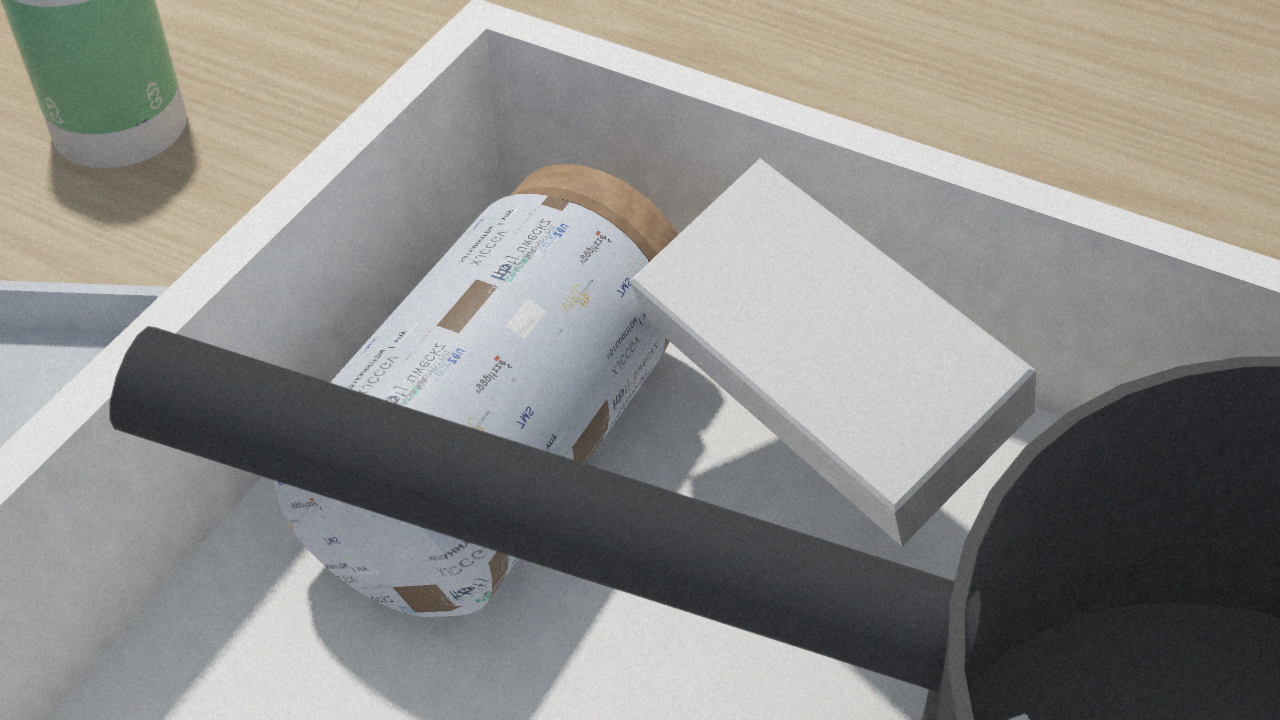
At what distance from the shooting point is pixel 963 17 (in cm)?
58.1

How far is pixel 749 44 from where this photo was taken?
569mm

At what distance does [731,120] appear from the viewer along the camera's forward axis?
0.426 meters

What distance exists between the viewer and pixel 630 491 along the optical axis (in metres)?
0.289

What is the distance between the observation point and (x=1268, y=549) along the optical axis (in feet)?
1.226

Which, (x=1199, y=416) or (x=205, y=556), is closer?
(x=1199, y=416)

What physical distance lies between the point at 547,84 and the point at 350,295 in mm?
88

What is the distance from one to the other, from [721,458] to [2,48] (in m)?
0.332

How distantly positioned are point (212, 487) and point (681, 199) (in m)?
0.163

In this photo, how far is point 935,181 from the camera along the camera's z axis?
405 millimetres

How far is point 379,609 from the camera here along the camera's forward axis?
39.5cm

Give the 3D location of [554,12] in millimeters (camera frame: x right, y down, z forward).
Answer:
(-33, -136, 582)

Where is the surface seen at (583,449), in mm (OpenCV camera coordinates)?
(-15, 23, 389)

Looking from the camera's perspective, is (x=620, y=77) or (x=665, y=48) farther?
(x=665, y=48)

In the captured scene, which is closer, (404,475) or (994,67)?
(404,475)

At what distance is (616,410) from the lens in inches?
15.86

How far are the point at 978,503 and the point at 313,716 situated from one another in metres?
0.190
